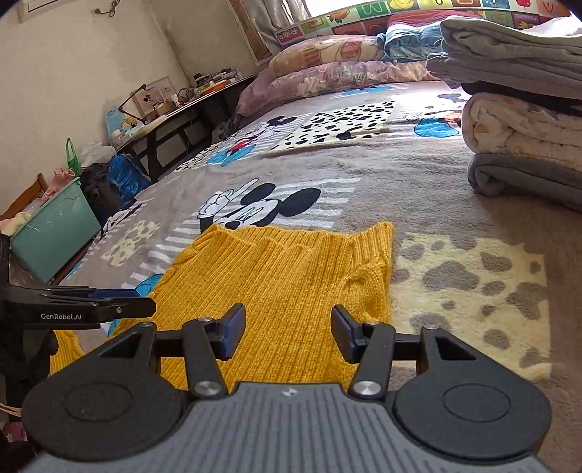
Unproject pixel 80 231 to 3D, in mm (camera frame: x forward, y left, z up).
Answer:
(1012, 985, 68)

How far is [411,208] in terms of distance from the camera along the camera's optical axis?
26.7cm

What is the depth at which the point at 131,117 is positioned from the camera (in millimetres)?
1413

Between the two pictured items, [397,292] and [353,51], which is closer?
[397,292]

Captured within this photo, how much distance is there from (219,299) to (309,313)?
0.304ft

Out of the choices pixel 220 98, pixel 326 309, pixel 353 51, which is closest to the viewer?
pixel 326 309

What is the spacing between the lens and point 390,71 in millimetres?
804

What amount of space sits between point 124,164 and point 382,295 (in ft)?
4.572

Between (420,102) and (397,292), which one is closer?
(397,292)

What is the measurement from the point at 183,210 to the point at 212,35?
5.813 ft

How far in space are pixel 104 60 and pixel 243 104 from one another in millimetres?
1206

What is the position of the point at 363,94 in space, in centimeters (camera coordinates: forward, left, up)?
(79.7, -25.8, 51.6)

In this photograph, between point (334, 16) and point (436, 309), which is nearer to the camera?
point (436, 309)

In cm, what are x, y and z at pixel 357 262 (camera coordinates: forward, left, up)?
(21.5, -5.7, -1.3)

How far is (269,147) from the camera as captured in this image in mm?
641

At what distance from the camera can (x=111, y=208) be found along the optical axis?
109.3 cm

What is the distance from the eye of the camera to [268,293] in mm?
229

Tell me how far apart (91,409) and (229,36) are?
6.821ft

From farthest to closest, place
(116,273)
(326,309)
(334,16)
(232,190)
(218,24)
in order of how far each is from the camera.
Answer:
(218,24), (334,16), (232,190), (116,273), (326,309)

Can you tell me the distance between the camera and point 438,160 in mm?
314

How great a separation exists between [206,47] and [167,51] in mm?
406

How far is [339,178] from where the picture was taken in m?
0.370

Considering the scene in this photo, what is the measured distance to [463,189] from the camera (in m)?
0.258
